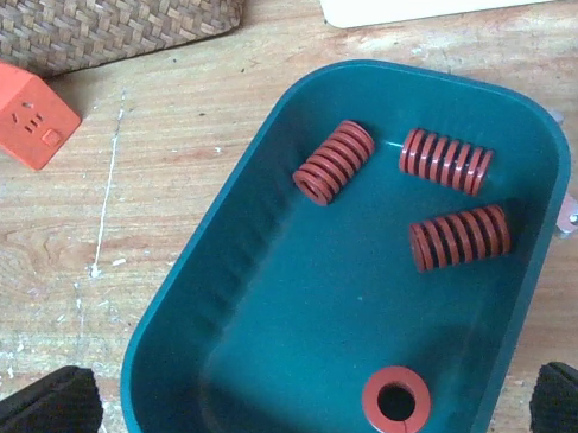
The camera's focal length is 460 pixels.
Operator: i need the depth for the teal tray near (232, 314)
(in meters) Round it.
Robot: 0.28 m
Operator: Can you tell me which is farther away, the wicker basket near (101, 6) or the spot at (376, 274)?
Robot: the wicker basket near (101, 6)
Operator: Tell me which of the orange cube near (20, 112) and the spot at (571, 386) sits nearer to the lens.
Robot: the spot at (571, 386)
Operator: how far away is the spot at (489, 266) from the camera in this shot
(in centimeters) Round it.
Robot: 26 cm
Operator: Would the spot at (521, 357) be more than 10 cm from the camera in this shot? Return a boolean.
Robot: true
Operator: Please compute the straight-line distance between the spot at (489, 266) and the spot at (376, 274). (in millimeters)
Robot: 66 mm
